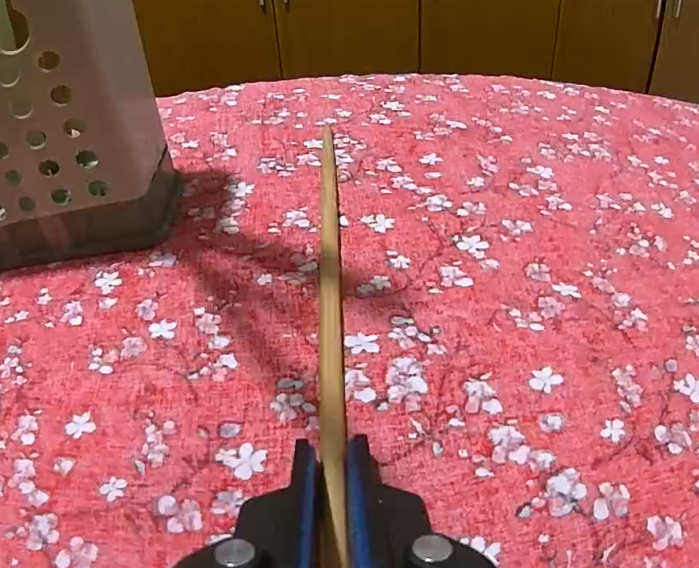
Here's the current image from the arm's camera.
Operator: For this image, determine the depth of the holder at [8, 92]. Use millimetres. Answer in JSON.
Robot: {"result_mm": 138}
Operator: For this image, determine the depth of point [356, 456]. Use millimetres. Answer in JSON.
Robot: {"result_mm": 107}
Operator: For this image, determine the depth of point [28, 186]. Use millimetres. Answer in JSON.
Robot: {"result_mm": 169}
